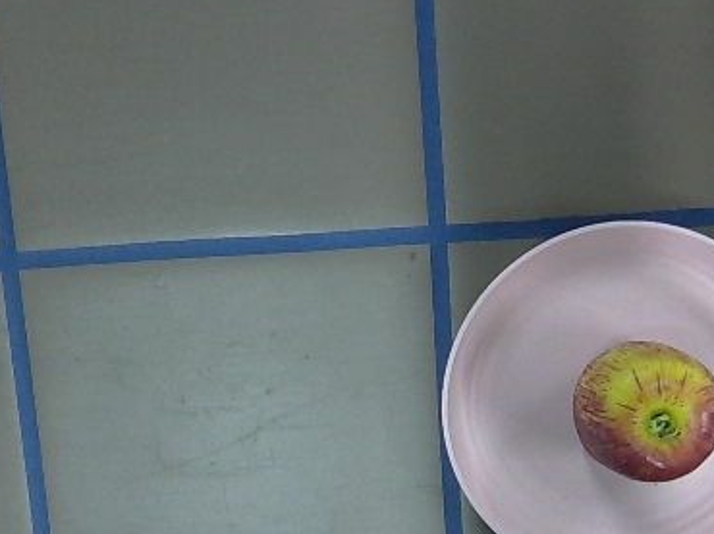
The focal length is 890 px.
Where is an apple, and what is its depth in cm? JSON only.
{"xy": [649, 411], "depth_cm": 43.7}
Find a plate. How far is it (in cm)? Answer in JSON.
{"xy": [525, 465], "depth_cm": 50.9}
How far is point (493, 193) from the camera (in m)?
0.494
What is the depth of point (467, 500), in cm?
51.9
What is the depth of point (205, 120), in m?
0.489
